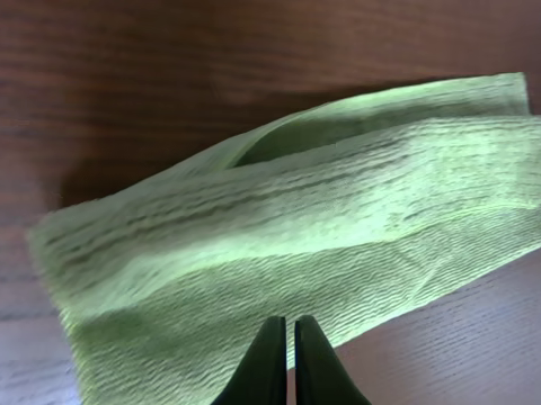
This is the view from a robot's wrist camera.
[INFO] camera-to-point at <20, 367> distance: 14.1 centimetres
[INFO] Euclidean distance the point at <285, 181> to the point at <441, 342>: 18.7 centimetres
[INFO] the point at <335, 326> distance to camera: 17.6 centimetres
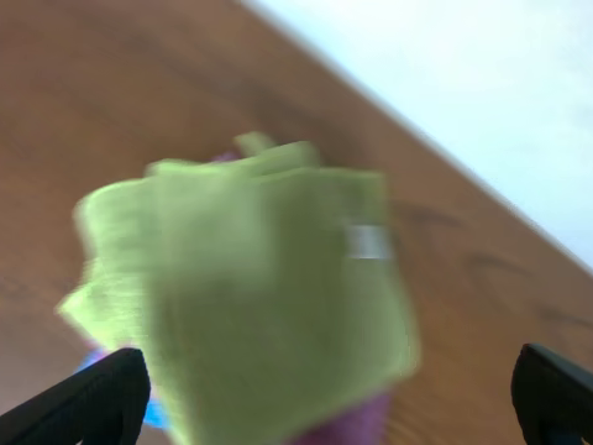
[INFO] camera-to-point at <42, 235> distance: 28.7 centimetres
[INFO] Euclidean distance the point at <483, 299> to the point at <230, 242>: 32.0 centimetres
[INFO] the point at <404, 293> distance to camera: 38.0 centimetres
